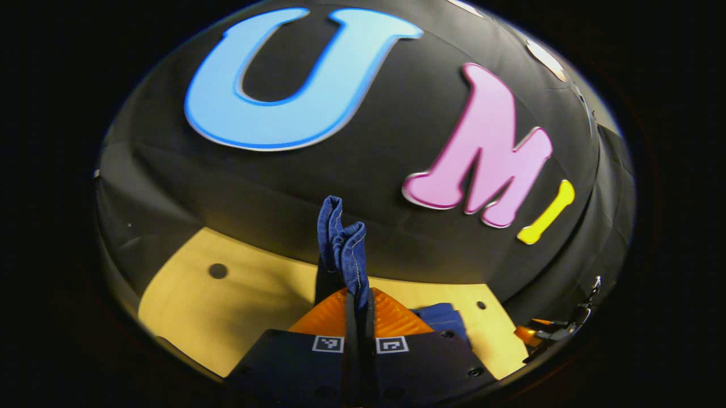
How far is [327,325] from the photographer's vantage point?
0.078 m

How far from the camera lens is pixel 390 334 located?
70 mm
